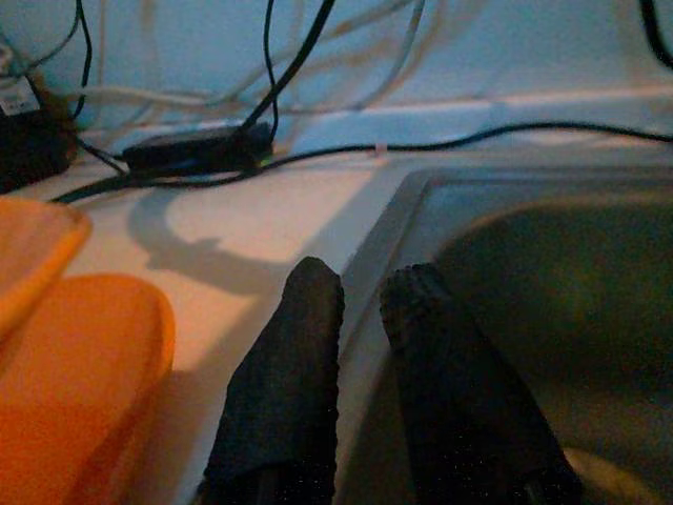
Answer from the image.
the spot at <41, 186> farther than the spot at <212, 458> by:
36.8 centimeters
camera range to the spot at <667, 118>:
27.9 centimeters
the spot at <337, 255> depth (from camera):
21.9 centimeters
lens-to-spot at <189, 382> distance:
14.6 centimeters
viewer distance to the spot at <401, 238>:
22.4 centimeters
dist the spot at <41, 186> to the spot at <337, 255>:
37.5 centimeters
